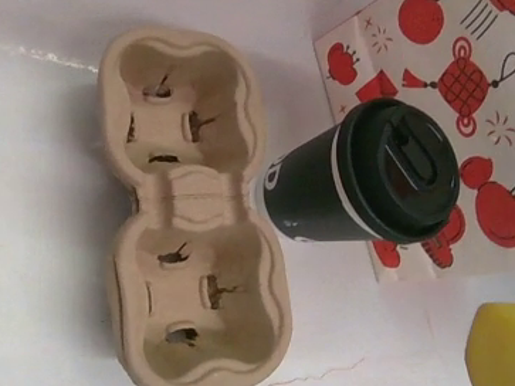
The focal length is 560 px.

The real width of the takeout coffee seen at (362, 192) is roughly 0.082 m.
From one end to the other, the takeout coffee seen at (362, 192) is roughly 0.119 m.
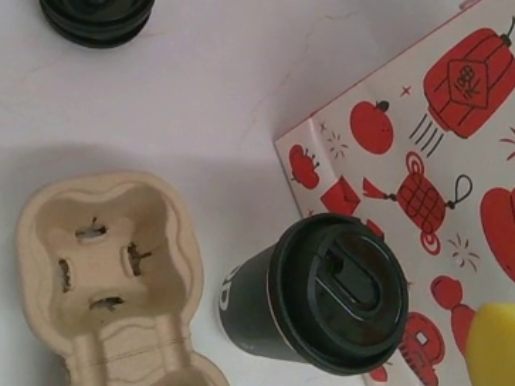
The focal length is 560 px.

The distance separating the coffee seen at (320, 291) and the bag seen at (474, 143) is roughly 0.115 m.
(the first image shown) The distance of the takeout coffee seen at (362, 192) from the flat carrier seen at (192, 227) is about 0.097 m.
